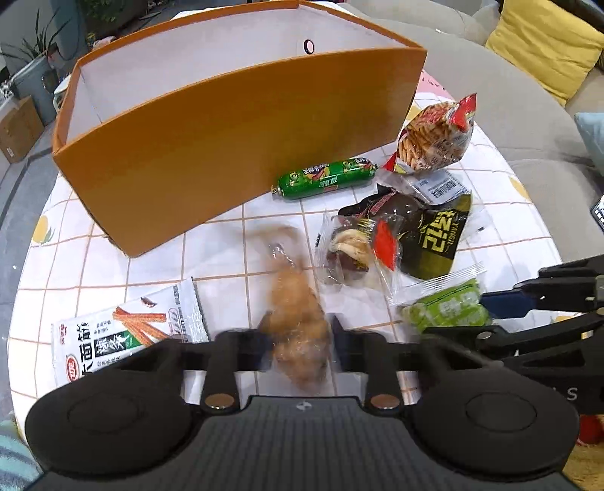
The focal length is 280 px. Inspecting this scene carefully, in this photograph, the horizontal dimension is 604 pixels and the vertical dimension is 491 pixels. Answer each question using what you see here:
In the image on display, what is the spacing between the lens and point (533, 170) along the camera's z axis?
325 millimetres

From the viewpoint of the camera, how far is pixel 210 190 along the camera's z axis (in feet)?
0.63

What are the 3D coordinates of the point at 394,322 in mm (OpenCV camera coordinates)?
(64, 49, 187)

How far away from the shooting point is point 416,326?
0.546 ft

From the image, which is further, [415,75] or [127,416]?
[415,75]

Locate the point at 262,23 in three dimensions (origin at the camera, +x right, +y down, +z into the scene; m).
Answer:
(-0.052, -0.296, 0.271)

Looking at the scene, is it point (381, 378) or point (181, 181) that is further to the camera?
point (181, 181)

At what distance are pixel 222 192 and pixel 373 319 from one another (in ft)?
0.47

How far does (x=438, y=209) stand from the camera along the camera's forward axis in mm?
191

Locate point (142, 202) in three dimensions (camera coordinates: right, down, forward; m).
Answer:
(-0.105, -0.033, 0.161)

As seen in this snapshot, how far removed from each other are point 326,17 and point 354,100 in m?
0.18

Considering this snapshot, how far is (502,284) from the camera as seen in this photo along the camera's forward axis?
0.21 metres

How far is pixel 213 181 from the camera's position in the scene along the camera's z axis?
187 millimetres

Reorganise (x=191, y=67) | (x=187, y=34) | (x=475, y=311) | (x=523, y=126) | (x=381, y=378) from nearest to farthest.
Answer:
(x=381, y=378)
(x=475, y=311)
(x=187, y=34)
(x=191, y=67)
(x=523, y=126)

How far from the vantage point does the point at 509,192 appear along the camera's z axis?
26.8 centimetres

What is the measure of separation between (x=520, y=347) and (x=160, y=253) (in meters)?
0.24

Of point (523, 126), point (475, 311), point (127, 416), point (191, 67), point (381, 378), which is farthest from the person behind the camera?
point (523, 126)

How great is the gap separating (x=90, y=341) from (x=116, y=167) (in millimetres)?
123

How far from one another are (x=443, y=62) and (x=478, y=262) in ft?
1.76

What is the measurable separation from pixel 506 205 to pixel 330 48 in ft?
0.93

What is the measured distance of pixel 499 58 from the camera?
2.041ft

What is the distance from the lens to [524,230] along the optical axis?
0.24 metres

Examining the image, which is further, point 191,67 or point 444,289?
point 191,67
